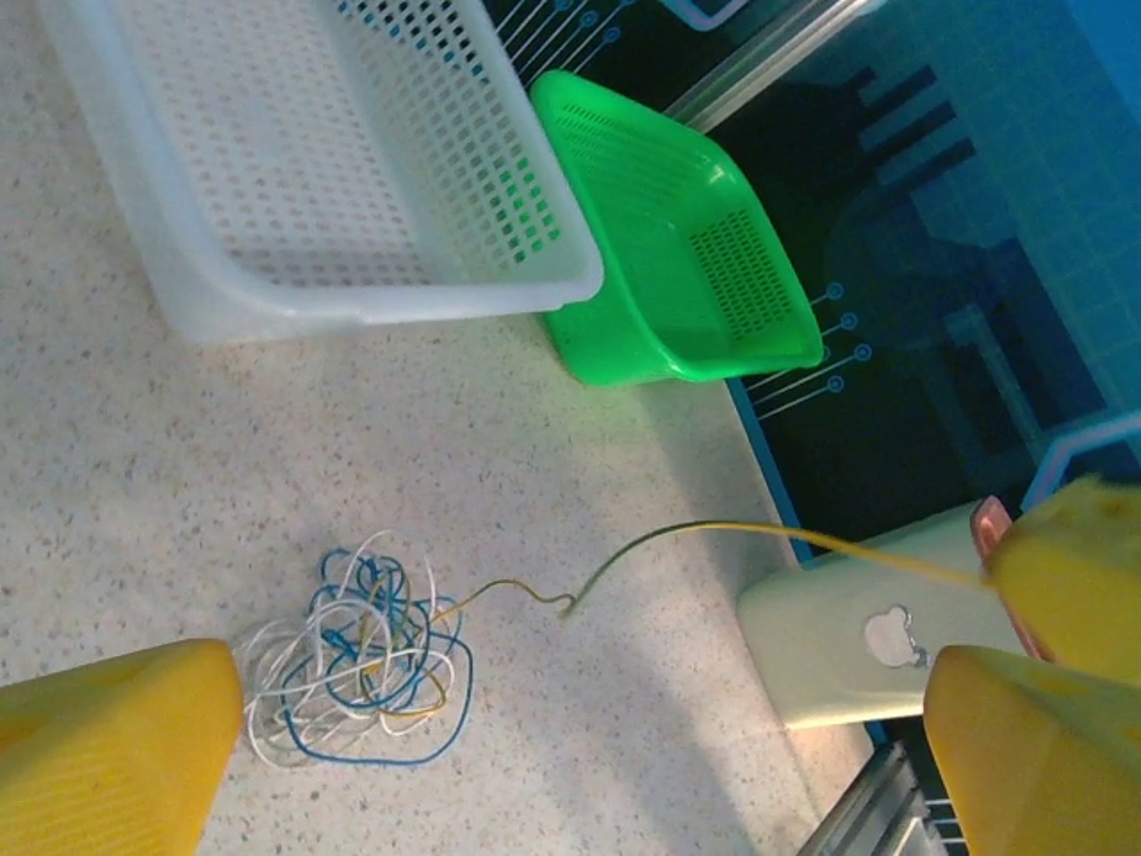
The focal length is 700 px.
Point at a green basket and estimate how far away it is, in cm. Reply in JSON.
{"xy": [703, 302], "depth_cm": 77.8}
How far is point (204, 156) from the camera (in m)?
0.376
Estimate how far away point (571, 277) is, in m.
0.425
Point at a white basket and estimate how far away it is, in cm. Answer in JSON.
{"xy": [327, 164], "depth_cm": 44.2}
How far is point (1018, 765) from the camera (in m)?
0.076
